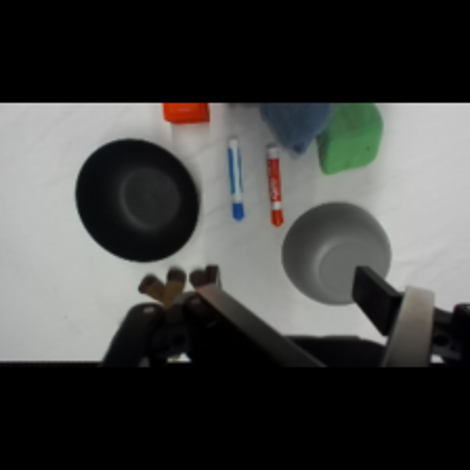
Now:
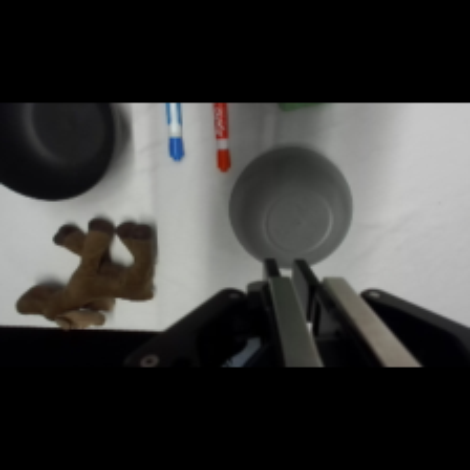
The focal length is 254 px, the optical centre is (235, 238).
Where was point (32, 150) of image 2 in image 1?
[124, 219]
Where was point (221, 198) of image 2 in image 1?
[275, 247]
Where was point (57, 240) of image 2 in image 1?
[141, 289]
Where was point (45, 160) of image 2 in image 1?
[133, 226]
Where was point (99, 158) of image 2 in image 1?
[176, 222]
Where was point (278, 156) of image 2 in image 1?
[323, 212]
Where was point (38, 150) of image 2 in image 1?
[128, 218]
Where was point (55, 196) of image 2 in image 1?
[148, 257]
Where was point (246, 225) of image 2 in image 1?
[301, 271]
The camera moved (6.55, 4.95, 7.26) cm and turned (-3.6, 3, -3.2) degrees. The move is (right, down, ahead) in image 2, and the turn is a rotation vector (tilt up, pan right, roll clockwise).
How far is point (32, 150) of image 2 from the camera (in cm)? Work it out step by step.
Same point in image 1: (124, 219)
Lens distortion: small
Corrected for the turn = (124, 219) rotated by (3.6, -3, 3.2) degrees = (109, 195)
Parallax in x = 109 − 32 = 77 px
Pixels from centre = 109 − 235 = -126 px
Depth = (focal length × move right − pixels from centre × move ahead) ÷ parallax = (254 × 6.55 − (-126) × 7.26) ÷ 77 = (1663.7 − (-914.76)) ÷ 77 = 2578.46 ÷ 77 = 33.5 cm
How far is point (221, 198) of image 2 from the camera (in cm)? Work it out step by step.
Same point in image 1: (275, 247)
Lens distortion: small
Corrected for the turn = (275, 247) rotated by (3.6, -3, 3.2) degrees = (261, 233)
Parallax in x = 261 − 221 = 40 px
Pixels from centre = 261 − 235 = 26 px
Depth = (focal length × move right − pixels from centre × move ahead) ÷ parallax = (254 × 6.55 − 26 × 7.26) ÷ 40 = (1663.7 − 188.76) ÷ 40 = 1474.94 ÷ 40 = 36.9 cm
